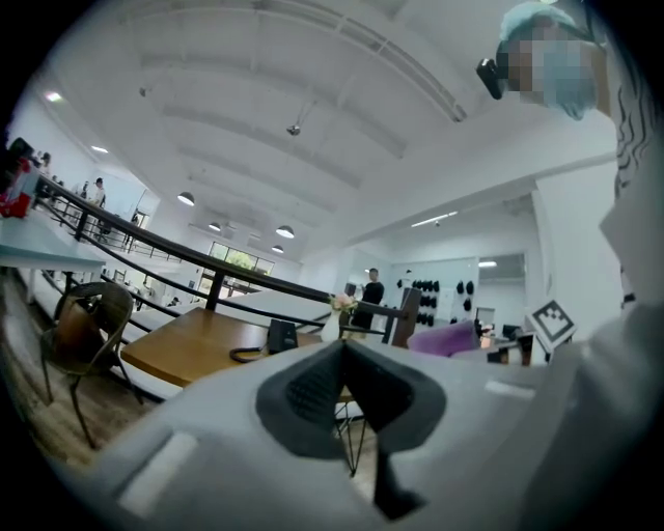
From the viewpoint of this photo, the telephone near x=281, y=335 is 67 cm away.
The z-distance from the camera to the purple cloth near x=446, y=339 is 22 cm.
The depth of the point at x=344, y=165 is 342 cm.
